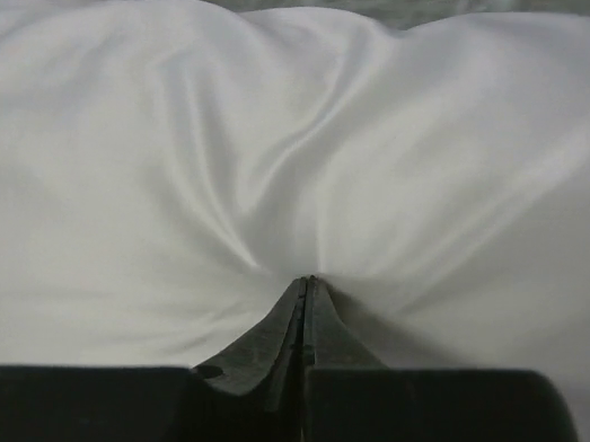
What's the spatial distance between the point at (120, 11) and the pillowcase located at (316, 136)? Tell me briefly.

Just about 13.7 centimetres.

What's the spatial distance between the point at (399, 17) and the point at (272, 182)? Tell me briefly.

Just about 21.9 centimetres.

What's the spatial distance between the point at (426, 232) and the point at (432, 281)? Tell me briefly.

Just about 1.6 centimetres.

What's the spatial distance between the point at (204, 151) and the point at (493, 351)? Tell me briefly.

Just about 13.0 centimetres.

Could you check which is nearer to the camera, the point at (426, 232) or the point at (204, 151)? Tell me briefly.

The point at (426, 232) is closer.

